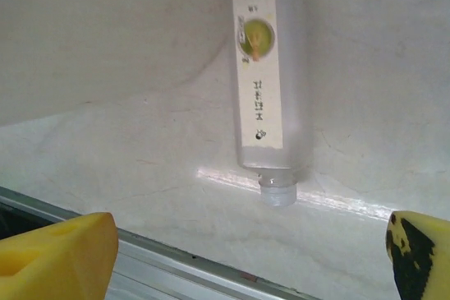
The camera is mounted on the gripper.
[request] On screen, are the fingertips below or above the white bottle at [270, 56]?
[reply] below
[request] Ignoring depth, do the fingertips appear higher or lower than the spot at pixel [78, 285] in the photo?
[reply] higher
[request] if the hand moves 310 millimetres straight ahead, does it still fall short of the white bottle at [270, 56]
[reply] no
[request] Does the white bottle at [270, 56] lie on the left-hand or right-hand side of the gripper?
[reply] right
